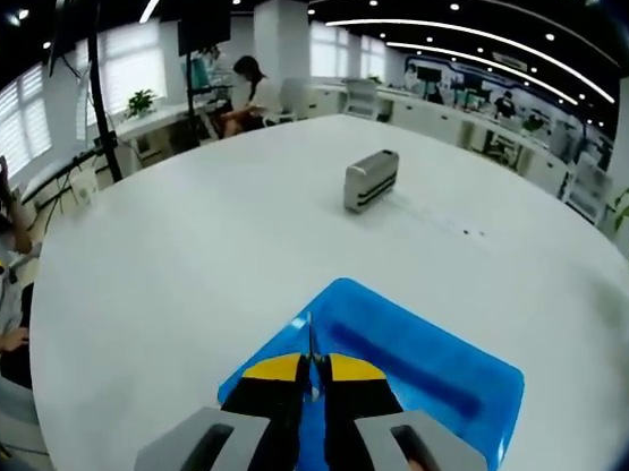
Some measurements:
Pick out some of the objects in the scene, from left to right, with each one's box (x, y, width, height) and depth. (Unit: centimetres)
- green potted plant: [125, 89, 30, 30]; 191.3 cm
- white cabinet: [307, 88, 38, 30]; 283.7 cm
- office chair: [343, 79, 37, 41]; 242.0 cm
- silver metal box: [345, 149, 54, 64]; 31.1 cm
- white cabinet: [390, 100, 70, 45]; 203.6 cm
- computer monitor: [417, 66, 25, 17]; 382.9 cm
- computer monitor: [464, 74, 19, 17]; 336.1 cm

